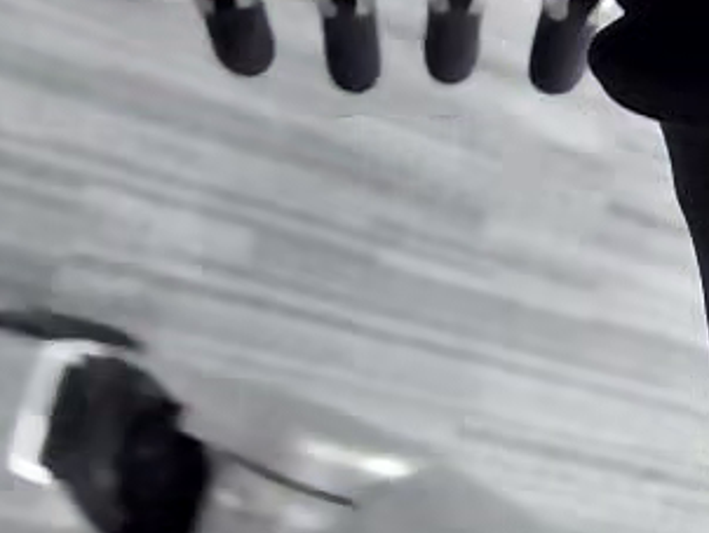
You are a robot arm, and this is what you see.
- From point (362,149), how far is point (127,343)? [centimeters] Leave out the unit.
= 25.7
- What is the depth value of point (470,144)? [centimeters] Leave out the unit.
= 65.3
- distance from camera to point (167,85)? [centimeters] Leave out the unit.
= 57.8
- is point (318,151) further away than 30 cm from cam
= yes
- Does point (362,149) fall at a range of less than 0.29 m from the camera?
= no
